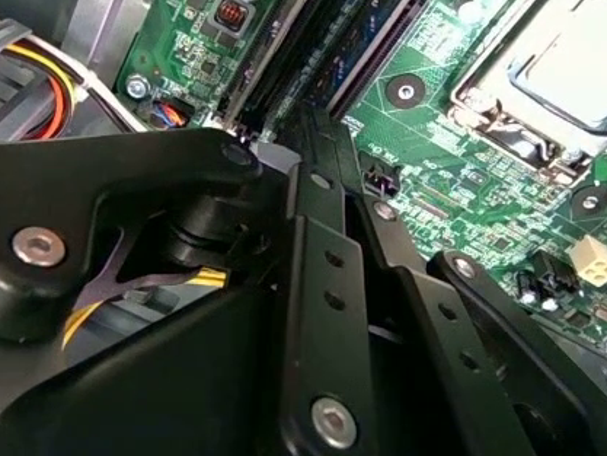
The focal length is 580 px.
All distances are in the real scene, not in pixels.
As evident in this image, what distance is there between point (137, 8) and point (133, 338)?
133mm

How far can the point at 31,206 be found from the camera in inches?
3.06

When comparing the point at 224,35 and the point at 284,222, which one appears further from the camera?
the point at 224,35

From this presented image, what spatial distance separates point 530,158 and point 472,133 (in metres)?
0.021

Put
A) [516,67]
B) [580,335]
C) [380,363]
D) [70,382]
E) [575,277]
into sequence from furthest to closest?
1. [580,335]
2. [575,277]
3. [516,67]
4. [380,363]
5. [70,382]

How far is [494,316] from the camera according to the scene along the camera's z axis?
11.4 centimetres

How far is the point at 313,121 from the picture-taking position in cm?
15.6

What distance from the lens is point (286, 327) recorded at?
0.255ft

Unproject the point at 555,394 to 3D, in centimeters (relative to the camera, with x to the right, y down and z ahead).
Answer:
(4.3, 2.8, 10.2)

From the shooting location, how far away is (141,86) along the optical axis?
0.180 m

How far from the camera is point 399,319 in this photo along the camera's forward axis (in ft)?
0.334

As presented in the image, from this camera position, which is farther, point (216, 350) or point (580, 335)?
point (580, 335)

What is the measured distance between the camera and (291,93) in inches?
6.84

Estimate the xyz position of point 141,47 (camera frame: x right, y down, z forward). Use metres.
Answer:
(-0.050, -0.056, 0.174)

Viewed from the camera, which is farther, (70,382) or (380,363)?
(380,363)

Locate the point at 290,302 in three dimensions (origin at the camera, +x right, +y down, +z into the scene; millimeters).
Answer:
(-2, 10, 82)

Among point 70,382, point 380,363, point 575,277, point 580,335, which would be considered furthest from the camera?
point 580,335

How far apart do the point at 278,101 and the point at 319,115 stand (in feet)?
0.063

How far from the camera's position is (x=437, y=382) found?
0.276 feet

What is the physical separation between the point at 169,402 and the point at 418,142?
141 mm

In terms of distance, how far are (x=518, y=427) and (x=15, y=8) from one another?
18.9 centimetres

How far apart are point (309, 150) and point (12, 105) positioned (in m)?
0.083

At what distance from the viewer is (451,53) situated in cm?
16.9
